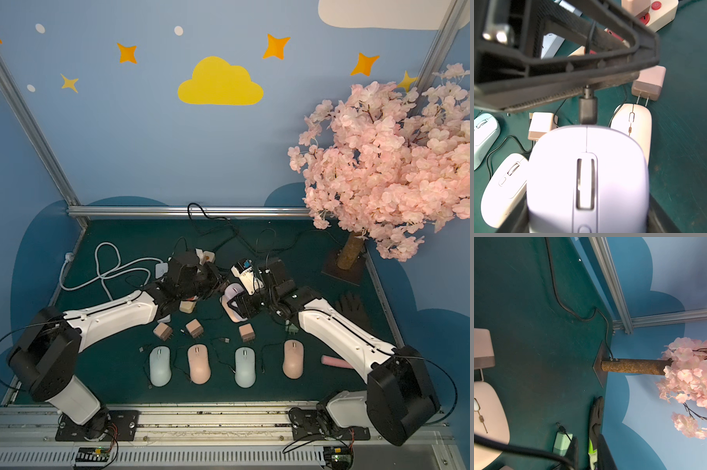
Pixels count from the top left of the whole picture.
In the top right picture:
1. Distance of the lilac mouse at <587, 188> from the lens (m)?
~0.068 m
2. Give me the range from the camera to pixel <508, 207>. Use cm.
~23.0 cm
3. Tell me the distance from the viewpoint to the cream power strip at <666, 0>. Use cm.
~25.6 cm
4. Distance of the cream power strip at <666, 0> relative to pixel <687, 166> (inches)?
~9.7 in
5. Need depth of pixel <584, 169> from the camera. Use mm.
~70 mm
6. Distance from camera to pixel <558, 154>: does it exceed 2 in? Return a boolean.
true
